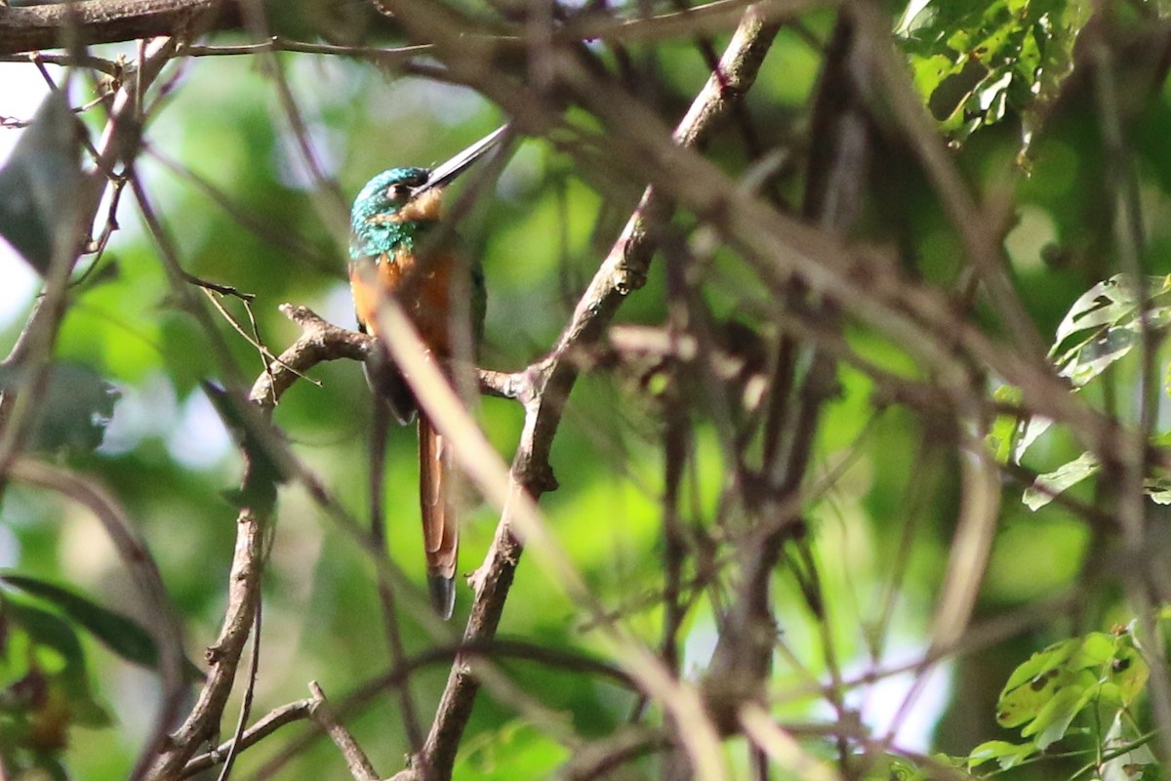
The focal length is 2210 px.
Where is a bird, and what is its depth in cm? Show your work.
Pixel: (433, 315)
Edge pixels: (409, 168), (444, 617)
Span in the image = sqrt((444 - 409)**2 + (617 - 168)**2) = 450 px
True span ~ 18.5 cm
Distance = focal length * true span / span in the image = 2210 * 18.5 / 450 = 90.9 cm
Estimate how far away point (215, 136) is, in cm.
122.9
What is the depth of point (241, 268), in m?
1.165
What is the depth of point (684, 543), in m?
0.496
